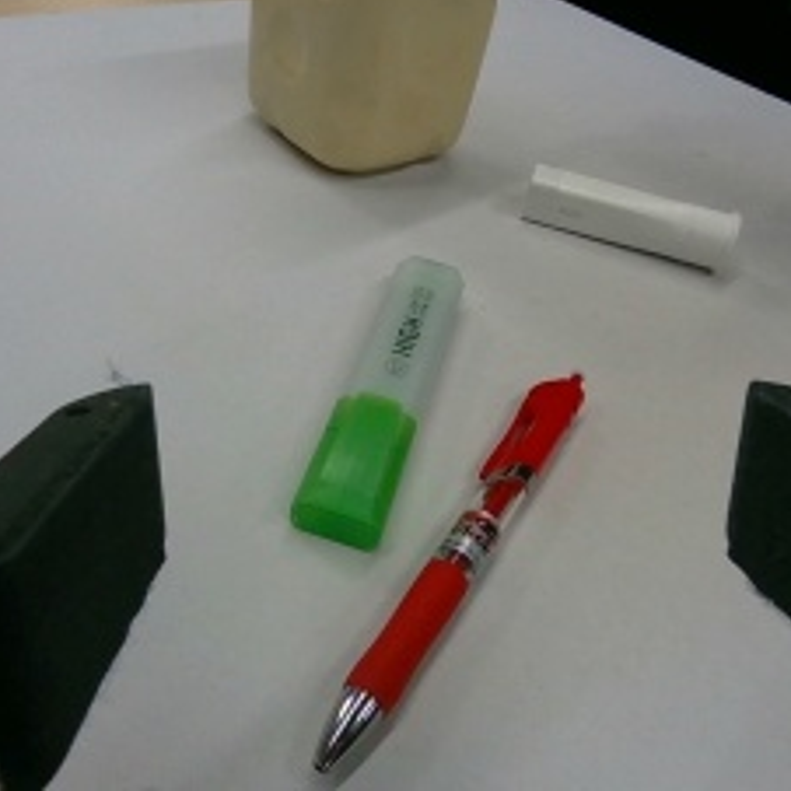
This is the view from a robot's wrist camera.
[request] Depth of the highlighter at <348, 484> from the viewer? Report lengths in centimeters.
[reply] Roughly 19.3 cm.
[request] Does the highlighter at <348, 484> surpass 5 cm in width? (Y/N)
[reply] N.
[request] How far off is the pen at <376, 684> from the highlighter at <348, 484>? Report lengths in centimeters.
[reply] Roughly 5.1 cm.
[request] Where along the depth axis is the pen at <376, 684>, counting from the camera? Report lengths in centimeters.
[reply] Roughly 15.8 cm.
